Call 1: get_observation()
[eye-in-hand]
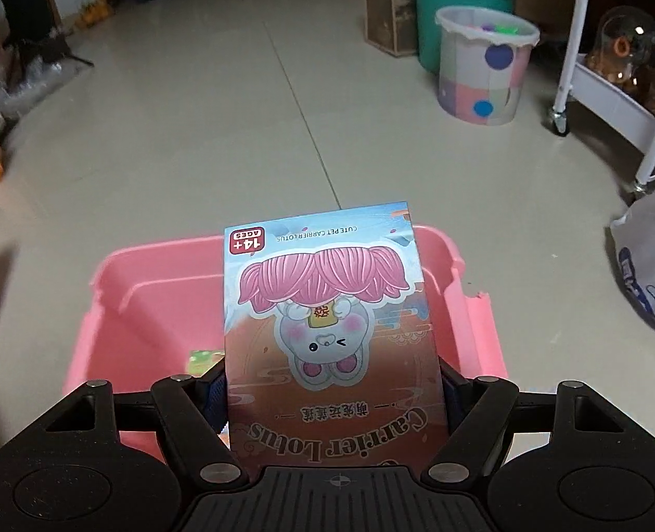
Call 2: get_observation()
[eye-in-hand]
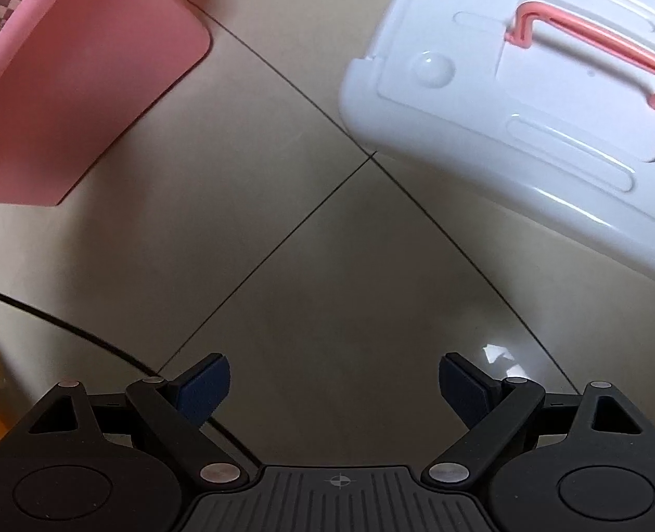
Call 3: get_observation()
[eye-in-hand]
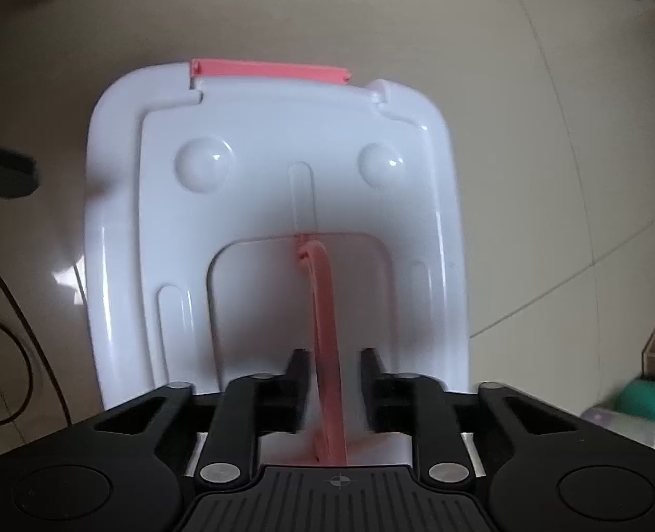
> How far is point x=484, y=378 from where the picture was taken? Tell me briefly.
About 41.6 cm from the camera.
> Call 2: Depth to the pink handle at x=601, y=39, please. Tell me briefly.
Roughly 13.3 cm.
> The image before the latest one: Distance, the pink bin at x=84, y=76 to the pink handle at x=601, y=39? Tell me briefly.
It comes to 31.5 cm.
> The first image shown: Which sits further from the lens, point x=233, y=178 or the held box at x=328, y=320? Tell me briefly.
Looks like point x=233, y=178.
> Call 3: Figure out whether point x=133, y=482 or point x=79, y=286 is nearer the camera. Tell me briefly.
point x=133, y=482
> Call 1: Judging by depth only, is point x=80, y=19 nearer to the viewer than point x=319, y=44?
Nope
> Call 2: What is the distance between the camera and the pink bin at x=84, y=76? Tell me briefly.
Its depth is about 20.7 cm.
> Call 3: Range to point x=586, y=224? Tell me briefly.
Roughly 49.0 cm from the viewpoint.
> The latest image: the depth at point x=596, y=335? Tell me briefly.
52.0 cm from the camera.
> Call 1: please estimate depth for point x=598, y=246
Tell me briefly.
It's about 44.5 cm away.
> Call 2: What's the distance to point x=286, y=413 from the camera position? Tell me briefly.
23.2 cm.
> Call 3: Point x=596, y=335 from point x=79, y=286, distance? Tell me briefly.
Around 69.3 cm, point to point.
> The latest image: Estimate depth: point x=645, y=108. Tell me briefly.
It's about 61.4 cm away.
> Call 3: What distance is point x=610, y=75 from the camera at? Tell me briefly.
54.2 cm from the camera.
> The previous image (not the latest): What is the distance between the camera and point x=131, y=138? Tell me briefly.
Maybe 29.2 cm.
